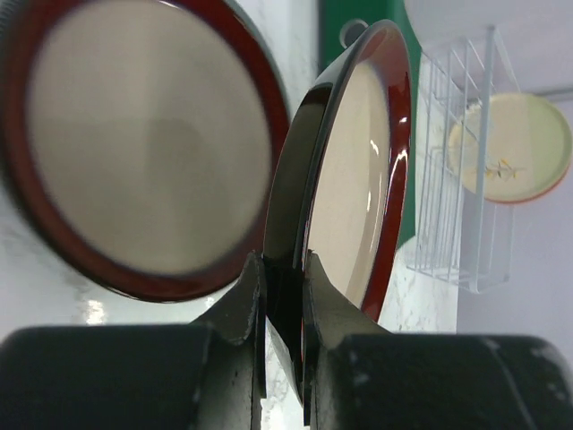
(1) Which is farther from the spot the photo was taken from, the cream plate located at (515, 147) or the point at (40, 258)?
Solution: The cream plate located at (515, 147).
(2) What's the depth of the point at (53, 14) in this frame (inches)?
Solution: 7.4 in.
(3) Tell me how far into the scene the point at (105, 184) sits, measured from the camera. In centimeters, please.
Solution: 21.7 cm.
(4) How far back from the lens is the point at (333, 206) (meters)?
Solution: 0.210 m.
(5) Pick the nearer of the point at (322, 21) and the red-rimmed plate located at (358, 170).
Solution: The red-rimmed plate located at (358, 170).
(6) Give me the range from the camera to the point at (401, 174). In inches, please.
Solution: 10.6 in.
